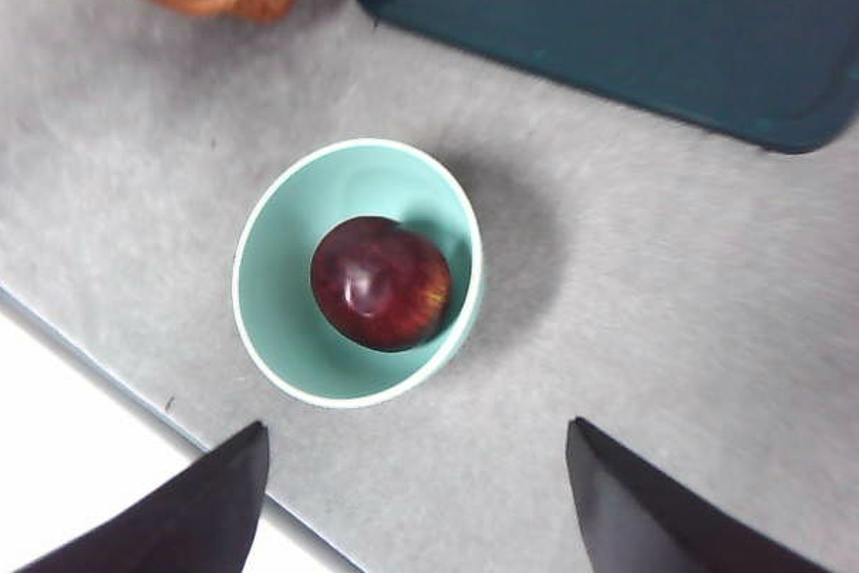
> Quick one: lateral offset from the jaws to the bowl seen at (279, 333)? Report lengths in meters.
left by 0.065
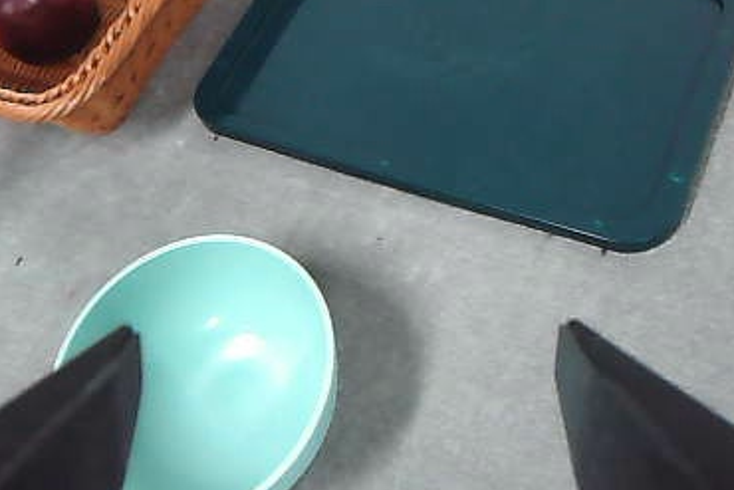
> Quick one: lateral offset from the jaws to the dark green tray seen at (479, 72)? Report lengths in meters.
right by 0.069
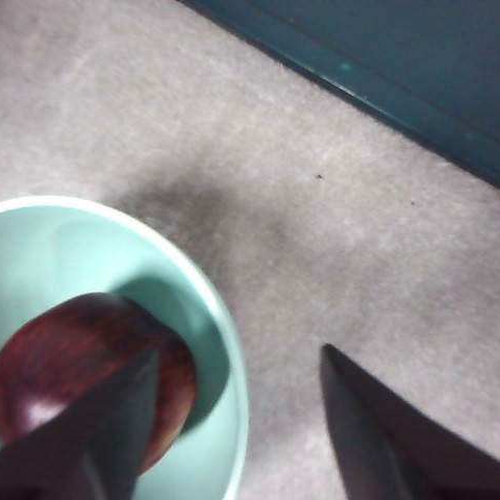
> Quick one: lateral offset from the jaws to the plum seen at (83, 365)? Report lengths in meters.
left by 0.044
